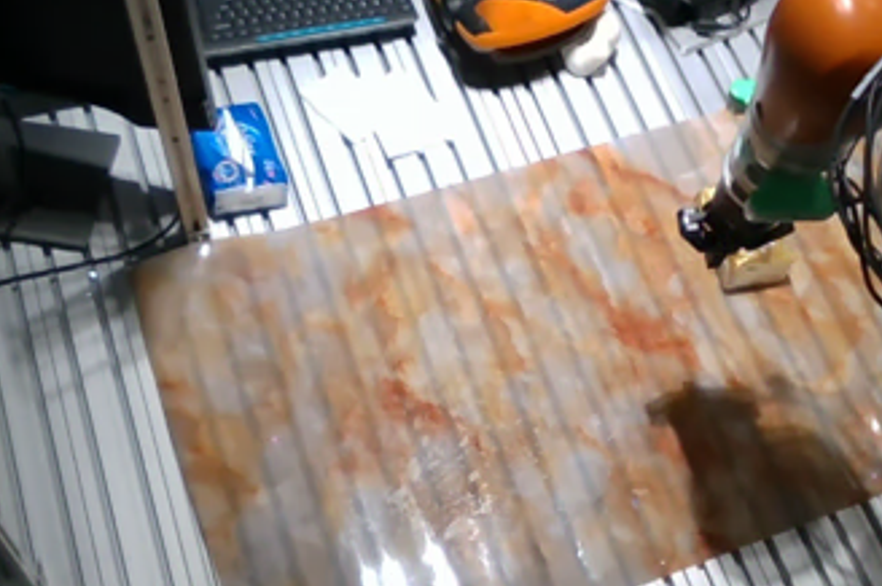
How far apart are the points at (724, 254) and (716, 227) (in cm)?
7.5
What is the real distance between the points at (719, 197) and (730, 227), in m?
0.041
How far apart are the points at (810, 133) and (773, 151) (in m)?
0.060
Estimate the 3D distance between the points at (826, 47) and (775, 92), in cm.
8.2
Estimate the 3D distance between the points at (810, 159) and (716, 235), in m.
0.221
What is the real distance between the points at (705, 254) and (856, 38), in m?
0.413
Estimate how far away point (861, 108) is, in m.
0.976
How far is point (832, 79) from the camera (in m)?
0.950
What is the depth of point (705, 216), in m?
1.241
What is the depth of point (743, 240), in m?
1.277
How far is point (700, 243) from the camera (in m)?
1.283
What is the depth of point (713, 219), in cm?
123.9
